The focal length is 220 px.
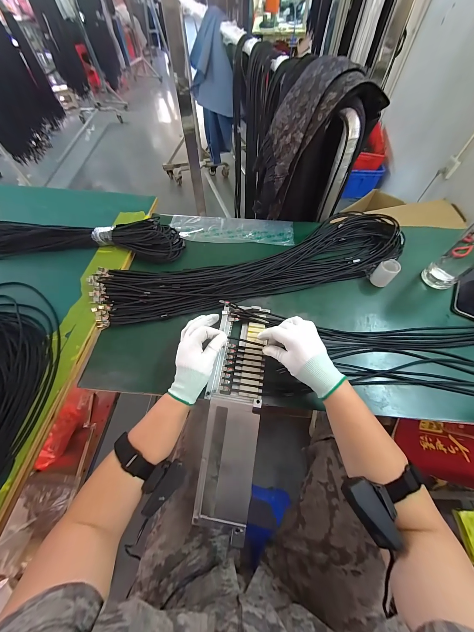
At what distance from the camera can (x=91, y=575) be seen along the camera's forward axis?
243 millimetres

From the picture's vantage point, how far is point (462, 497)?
87.0cm

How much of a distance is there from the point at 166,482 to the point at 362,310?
486 mm

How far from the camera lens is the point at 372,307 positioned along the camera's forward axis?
19.75 inches

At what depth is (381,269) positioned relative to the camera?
0.496 meters

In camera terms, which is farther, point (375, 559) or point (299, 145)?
point (299, 145)

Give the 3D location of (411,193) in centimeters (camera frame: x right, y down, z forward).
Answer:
(119.2, -83.9, 153.2)

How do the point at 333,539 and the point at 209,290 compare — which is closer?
the point at 333,539

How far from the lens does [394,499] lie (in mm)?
277

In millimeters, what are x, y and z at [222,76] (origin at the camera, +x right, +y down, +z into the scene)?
(-61, -1032, 966)

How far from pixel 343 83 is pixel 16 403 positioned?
80.7cm

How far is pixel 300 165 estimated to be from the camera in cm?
50.9

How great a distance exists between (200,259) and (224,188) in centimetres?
184.8

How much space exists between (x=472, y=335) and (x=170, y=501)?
27.43 inches

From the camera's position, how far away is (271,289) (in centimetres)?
51.3

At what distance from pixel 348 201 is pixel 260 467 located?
1941 mm

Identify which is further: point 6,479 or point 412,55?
point 412,55

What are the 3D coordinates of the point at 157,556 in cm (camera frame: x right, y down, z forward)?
(-14.3, 43.0, 39.9)

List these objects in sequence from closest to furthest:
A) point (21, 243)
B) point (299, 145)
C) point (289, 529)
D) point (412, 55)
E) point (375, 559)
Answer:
point (375, 559), point (289, 529), point (299, 145), point (21, 243), point (412, 55)

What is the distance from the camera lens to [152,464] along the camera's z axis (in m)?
0.320

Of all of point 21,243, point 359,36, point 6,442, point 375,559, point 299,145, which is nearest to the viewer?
point 375,559

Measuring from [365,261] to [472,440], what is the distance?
1.463 ft

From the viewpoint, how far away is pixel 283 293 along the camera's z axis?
0.508 metres
